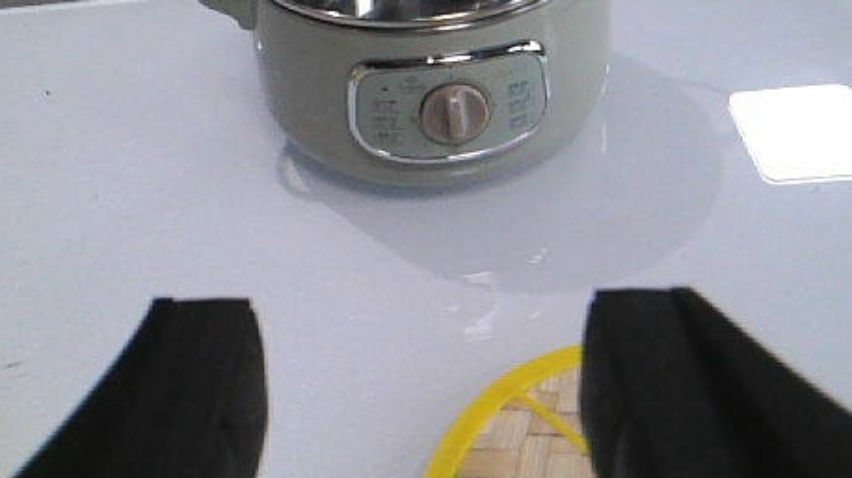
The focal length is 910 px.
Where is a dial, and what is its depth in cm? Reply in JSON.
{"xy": [456, 110], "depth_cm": 52.5}
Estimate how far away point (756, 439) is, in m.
0.080
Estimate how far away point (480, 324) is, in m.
0.520
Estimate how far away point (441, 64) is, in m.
0.513
